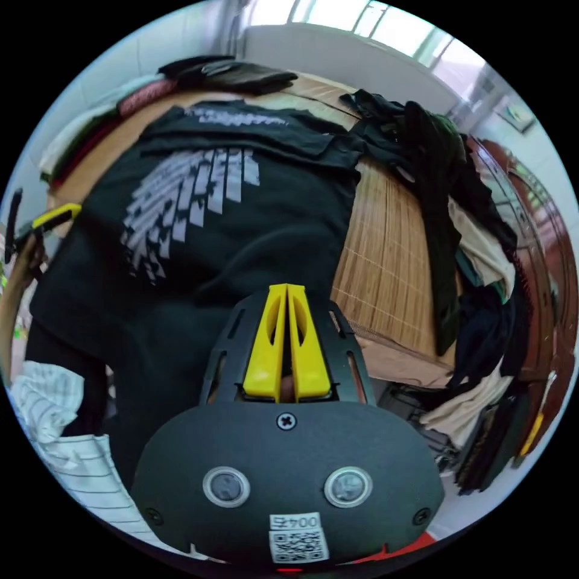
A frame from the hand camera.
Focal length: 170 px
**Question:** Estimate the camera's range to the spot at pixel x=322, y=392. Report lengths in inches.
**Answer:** Looking through the camera, the spot at pixel x=322, y=392 is about 2.3 inches away.

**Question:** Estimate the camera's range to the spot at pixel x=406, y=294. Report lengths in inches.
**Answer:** Looking through the camera, the spot at pixel x=406, y=294 is about 9.4 inches away.

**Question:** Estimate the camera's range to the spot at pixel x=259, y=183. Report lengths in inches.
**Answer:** Looking through the camera, the spot at pixel x=259, y=183 is about 8.6 inches away.

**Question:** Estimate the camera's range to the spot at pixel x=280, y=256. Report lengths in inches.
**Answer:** Looking through the camera, the spot at pixel x=280, y=256 is about 7.7 inches away.

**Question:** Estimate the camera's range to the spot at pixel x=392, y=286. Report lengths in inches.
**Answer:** Looking through the camera, the spot at pixel x=392, y=286 is about 9.2 inches away.

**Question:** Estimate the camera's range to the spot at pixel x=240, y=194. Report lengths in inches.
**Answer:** Looking through the camera, the spot at pixel x=240, y=194 is about 8.2 inches away.

